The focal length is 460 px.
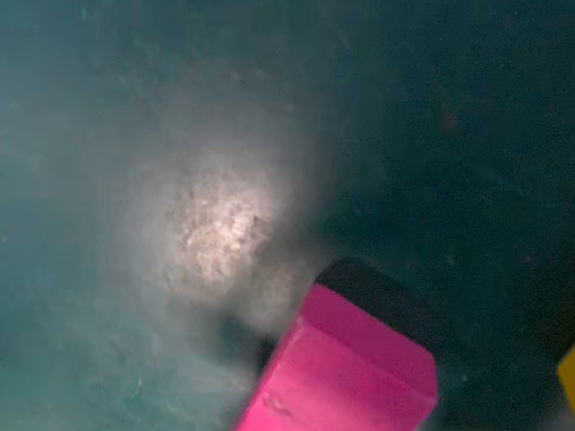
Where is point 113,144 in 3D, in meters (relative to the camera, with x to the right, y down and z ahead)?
(-0.040, -0.015, 0.104)

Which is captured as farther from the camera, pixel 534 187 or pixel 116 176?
pixel 116 176

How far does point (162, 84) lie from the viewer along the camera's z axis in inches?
3.79

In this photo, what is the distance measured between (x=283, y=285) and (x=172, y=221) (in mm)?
29

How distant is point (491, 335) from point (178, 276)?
0.07m

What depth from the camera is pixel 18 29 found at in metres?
0.10

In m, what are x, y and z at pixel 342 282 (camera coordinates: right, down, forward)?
(0.011, 0.014, 0.099)

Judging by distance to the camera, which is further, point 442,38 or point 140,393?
point 140,393

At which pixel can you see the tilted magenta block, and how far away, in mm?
[318, 419], 91 mm

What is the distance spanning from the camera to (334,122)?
0.09 metres

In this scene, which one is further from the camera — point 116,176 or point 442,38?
point 116,176

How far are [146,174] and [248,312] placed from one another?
0.125 ft

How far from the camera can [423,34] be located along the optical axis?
0.08 meters

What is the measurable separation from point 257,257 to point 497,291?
0.05 metres

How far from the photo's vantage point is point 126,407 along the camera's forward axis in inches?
5.06

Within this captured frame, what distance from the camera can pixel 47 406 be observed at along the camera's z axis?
5.43 inches

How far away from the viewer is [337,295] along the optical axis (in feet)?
0.32

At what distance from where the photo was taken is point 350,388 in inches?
3.43
